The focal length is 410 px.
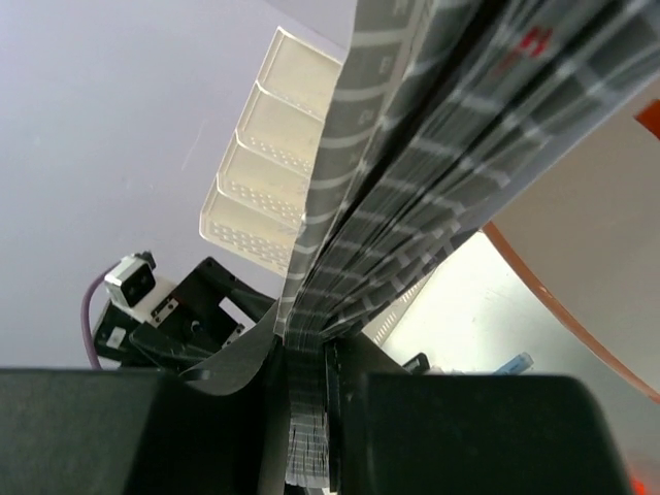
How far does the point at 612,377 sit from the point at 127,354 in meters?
0.49

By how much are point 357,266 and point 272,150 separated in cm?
58.7

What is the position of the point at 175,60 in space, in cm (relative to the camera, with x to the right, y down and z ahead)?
(-29.2, -36.5, 75.6)

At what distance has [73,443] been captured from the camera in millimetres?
30

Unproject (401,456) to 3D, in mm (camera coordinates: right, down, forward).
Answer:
(5, 15, 30)

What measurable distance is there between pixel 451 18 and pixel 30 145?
0.88 meters

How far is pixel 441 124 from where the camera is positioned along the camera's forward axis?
0.07 meters

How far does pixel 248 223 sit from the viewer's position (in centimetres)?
70.4

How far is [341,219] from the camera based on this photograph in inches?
3.16

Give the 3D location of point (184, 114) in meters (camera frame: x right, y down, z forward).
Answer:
(-0.286, -0.271, 0.786)

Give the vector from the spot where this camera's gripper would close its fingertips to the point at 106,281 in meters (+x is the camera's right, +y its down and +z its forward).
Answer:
(-0.227, 0.012, 0.270)

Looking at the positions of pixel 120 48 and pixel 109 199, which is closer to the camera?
pixel 120 48

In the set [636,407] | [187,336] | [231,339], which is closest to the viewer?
[636,407]

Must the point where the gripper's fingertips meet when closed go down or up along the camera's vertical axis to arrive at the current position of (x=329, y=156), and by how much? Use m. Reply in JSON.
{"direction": "up", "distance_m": 0.034}

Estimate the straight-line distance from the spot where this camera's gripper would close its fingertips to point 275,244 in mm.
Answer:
569

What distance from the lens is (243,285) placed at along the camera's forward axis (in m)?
0.48

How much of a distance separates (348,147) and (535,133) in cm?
3.1

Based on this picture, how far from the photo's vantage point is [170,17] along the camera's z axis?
2.407 ft

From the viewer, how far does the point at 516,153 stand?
0.07m

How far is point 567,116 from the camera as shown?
0.06 m

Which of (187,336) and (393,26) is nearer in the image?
(393,26)

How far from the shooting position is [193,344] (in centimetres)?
45.1

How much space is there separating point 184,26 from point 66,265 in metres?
0.51

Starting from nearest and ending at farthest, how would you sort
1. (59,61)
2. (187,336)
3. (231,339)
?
1. (187,336)
2. (231,339)
3. (59,61)

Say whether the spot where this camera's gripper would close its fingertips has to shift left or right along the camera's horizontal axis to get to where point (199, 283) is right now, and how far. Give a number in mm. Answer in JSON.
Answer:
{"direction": "left", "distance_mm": 148}

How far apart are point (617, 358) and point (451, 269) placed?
393mm

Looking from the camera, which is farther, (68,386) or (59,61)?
(59,61)
